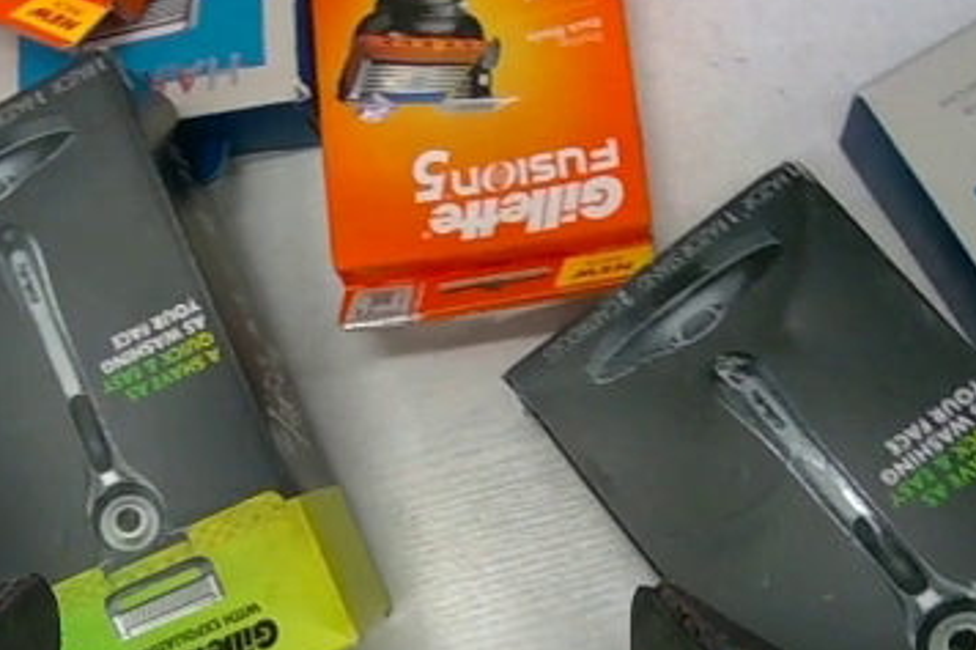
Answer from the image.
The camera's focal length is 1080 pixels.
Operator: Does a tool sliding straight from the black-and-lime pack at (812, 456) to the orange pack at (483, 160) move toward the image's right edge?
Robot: no
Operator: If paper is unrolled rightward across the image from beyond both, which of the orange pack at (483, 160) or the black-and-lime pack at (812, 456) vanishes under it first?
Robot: the orange pack
